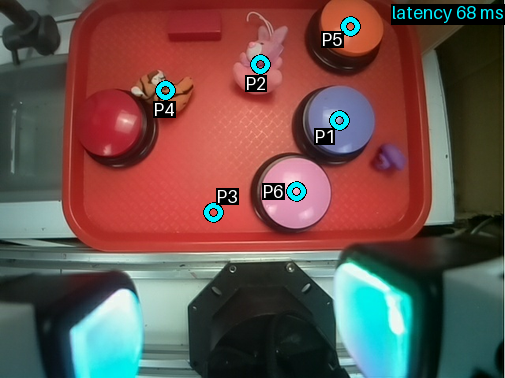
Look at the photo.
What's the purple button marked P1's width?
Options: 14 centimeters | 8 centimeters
8 centimeters
